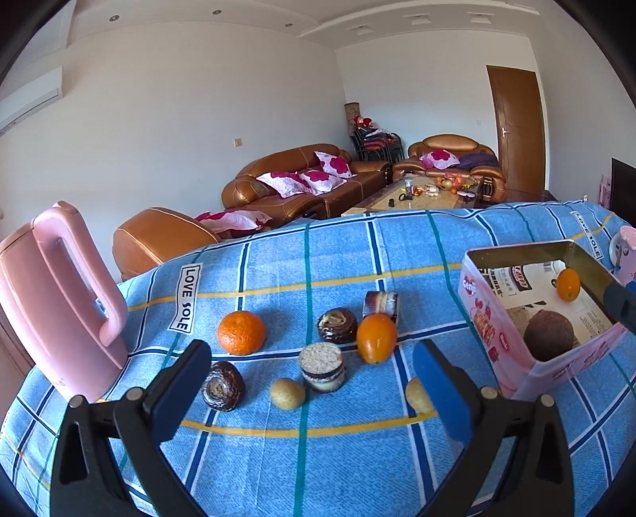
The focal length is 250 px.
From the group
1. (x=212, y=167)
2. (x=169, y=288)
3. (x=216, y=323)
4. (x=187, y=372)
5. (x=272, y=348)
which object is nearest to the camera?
(x=187, y=372)

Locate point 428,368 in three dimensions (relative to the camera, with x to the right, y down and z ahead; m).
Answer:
(0.050, 0.041, 0.089)

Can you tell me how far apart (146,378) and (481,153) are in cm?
375.9

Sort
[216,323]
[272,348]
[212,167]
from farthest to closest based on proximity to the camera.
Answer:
[212,167] > [216,323] > [272,348]

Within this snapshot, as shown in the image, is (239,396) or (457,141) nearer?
(239,396)

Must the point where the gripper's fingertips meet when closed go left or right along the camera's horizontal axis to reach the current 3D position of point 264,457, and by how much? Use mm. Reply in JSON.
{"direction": "left", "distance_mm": 32}

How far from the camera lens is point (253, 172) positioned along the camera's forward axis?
231.7 centimetres

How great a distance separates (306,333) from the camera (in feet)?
0.767

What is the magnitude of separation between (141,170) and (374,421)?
2.326 meters

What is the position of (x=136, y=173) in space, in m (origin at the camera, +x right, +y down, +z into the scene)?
(-1.501, -0.845, 1.578)

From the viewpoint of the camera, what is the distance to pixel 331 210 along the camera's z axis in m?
2.116

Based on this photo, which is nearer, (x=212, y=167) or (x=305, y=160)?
(x=212, y=167)

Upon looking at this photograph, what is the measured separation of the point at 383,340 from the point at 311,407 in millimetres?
76

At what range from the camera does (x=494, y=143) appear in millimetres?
2623

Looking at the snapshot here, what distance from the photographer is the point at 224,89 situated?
78.36 inches

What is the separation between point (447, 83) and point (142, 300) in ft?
14.773

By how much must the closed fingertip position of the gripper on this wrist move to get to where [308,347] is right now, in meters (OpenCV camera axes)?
(-0.002, 0.023, 0.051)

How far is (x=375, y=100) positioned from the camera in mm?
3367

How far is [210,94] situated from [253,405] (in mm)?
2795

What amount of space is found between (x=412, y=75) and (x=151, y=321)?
14.965 feet

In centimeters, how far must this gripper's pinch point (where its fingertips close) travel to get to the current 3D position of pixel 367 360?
7.7

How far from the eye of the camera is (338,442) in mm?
134

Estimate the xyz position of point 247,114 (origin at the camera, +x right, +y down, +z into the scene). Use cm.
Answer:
(-73.2, -180.7, 229.9)

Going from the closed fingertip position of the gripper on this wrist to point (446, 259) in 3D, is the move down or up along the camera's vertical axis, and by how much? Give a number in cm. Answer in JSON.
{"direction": "up", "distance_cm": 4.9}

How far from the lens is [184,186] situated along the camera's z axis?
1.980 meters

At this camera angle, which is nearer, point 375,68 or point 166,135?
point 166,135

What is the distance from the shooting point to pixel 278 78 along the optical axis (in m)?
2.465
